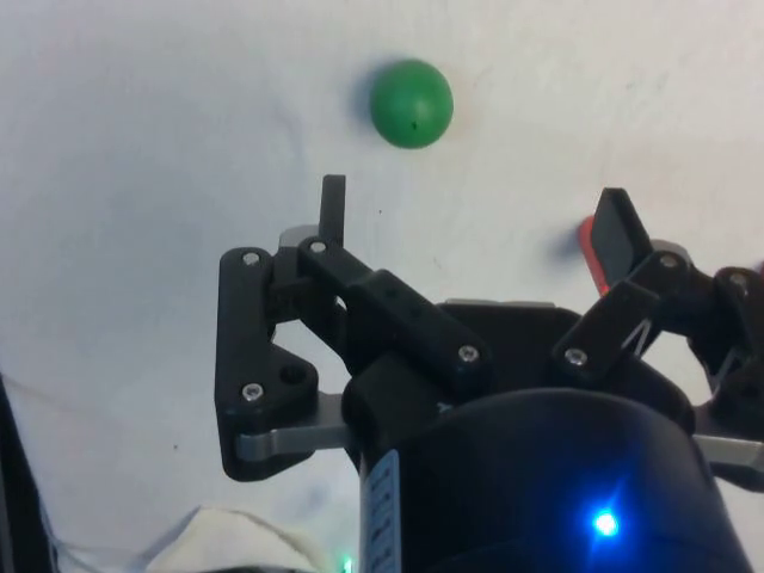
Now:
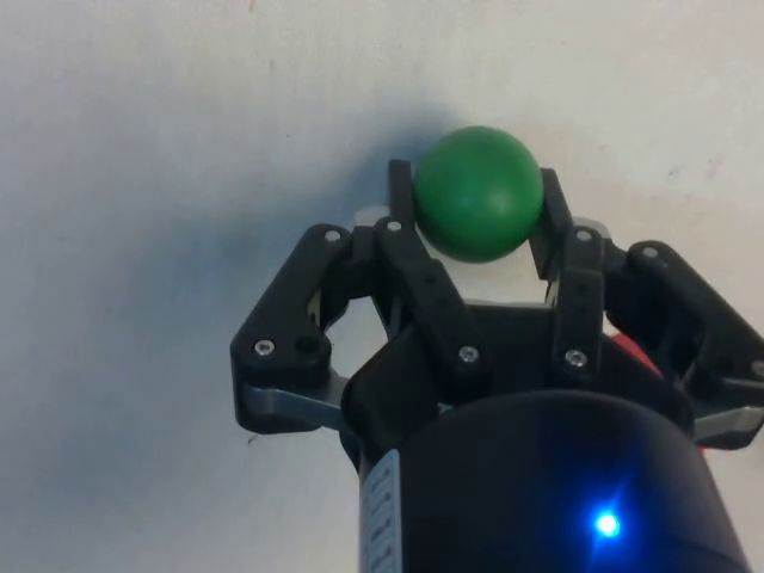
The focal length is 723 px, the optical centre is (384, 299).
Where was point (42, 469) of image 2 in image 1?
[164, 303]
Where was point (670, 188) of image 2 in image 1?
[630, 99]
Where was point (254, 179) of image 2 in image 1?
[328, 83]
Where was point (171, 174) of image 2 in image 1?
[271, 78]
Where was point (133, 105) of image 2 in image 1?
[249, 27]
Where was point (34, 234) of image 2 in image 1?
[176, 119]
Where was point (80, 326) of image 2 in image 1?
[201, 190]
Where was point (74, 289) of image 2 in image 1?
[199, 161]
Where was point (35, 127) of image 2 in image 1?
[184, 40]
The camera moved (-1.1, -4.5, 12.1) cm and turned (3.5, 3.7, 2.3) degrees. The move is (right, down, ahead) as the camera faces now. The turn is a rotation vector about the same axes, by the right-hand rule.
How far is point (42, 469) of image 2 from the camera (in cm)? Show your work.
Same point in image 1: (164, 303)
Lens distortion: small
Corrected for the turn = (164, 303) rotated by (-3.5, -3.7, -2.3) degrees = (112, 358)
Shift in y = 358 - 469 = -111 px
Pixels from centre = 358 - 299 = 59 px
Depth = (focal length * move down - pixels from centre * move ahead) / shift = (723 * (-4.5) - 59 * 12.1) / (-111) = (-3253.5 - 713.9) / (-111) = -3967.4 / (-111) = 35.7 cm
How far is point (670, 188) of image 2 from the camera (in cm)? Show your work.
Same point in image 1: (630, 99)
Lens distortion: small
Corrected for the turn = (630, 99) rotated by (-3.5, -3.7, -2.3) degrees = (569, 141)
Shift in x = 569 - 670 = -101 px
Pixels from centre = 569 - 384 = 185 px
Depth = (focal length * move right - pixels from centre * move ahead) / shift = (723 * (-1.1) - 185 * 12.1) / (-101) = (-795.3 - 2238.5) / (-101) = -3033.8 / (-101) = 30.0 cm
